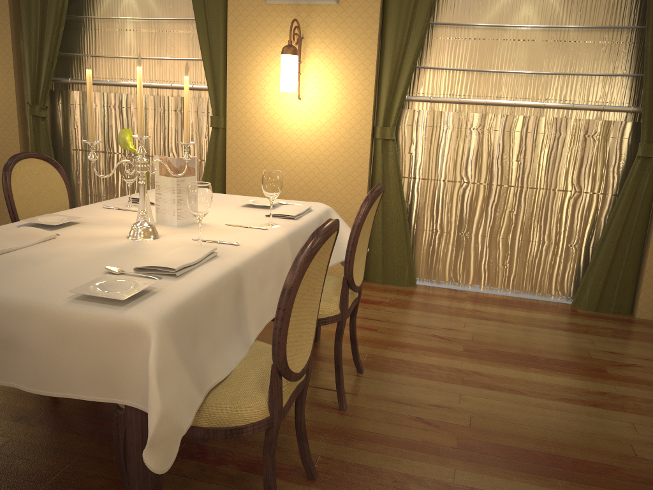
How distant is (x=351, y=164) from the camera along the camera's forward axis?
3.99m

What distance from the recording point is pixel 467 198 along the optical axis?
4011mm

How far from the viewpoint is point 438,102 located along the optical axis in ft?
12.8

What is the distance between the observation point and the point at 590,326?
3.54 metres

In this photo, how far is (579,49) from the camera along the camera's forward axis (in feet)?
12.1

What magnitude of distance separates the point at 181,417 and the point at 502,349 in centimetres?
223

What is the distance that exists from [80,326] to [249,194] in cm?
292

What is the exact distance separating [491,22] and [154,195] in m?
2.51

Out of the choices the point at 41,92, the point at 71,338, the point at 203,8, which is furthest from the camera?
the point at 41,92

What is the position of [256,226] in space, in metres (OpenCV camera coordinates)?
(-0.29, -0.08, 2.35)

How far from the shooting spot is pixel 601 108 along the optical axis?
3.66 meters

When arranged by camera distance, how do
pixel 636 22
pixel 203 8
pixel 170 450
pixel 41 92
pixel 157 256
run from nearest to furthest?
pixel 170 450 → pixel 157 256 → pixel 636 22 → pixel 203 8 → pixel 41 92

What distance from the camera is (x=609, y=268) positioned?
372 cm

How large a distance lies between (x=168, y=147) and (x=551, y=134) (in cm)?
287

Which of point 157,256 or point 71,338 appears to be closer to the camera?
point 71,338

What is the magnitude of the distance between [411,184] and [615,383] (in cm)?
190

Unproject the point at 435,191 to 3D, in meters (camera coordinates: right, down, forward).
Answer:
(0.79, -0.38, 4.07)

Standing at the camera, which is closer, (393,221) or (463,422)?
(463,422)

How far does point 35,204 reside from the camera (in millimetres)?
2780

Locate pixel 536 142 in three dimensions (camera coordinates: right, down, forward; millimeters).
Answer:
(1418, -691, 3816)

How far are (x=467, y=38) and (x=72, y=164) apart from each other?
3.32 metres

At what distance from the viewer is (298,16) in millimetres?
3853

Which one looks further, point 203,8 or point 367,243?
point 203,8
